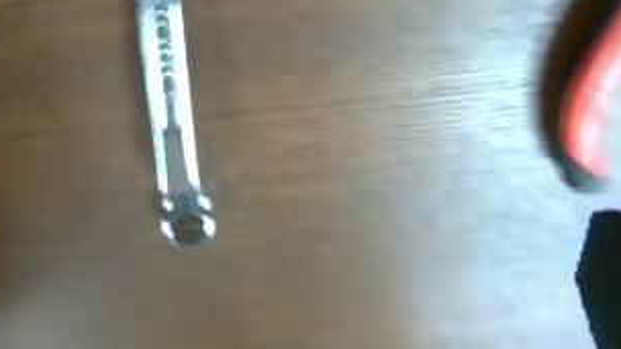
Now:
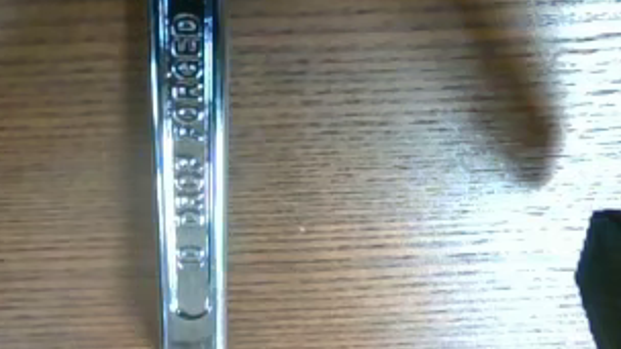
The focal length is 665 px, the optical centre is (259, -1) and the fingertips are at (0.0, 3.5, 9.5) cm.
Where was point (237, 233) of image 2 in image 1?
[198, 94]
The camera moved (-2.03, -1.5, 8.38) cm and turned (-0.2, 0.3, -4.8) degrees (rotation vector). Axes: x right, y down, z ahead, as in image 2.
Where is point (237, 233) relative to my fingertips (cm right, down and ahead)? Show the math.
In image 1: (198, 94)
Lens distortion: small
Without the rotation = (198, 94) rotated by (0.2, -0.3, 4.8) degrees = (187, 86)
Parallax in y = 86 - 233 = -147 px
Pixels from centre = 86 - (-1) = 87 px
Depth = (focal length * move down - pixels from centre * move ahead) / parallax = (665 * (-1.5) - 87 * 8.38) / (-147) = (-997.5 - 729.06) / (-147) = -1726.56 / (-147) = 11.7 cm
Right of the camera = (x - centre x) * depth / focal length = (237 - 259) * 11.7 / 665 = -0.4 cm
Down from the camera = (y - centre y) * depth / focal length = (233 - (-1)) * 11.7 / 665 = 4.1 cm
From the fingertips = (right, down, depth) - fingertips = (-0.4, 4.1, 11.7) - (0.0, 3.5, 9.5) = (-0.4, 0.6, 2.2) cm
Between the fingers? no
